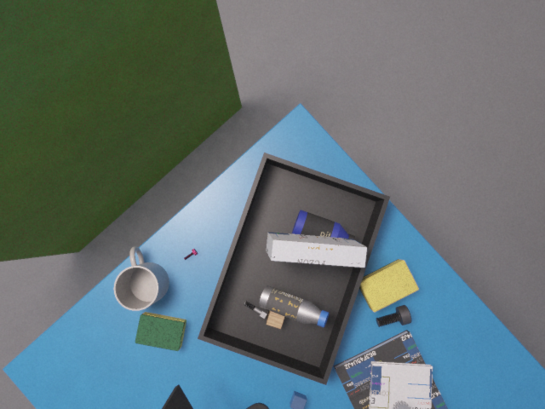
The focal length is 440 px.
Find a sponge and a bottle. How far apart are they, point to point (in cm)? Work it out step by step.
Sponge: pixel (387, 285), depth ≈ 88.9 cm
Bottle: pixel (292, 307), depth ≈ 85.0 cm
Difference in the image plane ≈ 19.6 cm
Depth difference = 88.9 − 85.0 = 3.9 cm
Distance = √(difference in the image plane² + depth difference²) = √(19.6² + 3.9²) = 20.0 cm
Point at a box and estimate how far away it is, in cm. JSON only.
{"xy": [315, 250], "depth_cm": 77.6}
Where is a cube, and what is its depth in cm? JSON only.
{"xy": [275, 319], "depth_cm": 88.8}
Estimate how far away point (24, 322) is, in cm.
171.2
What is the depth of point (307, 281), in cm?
92.3
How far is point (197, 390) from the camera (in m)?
0.913
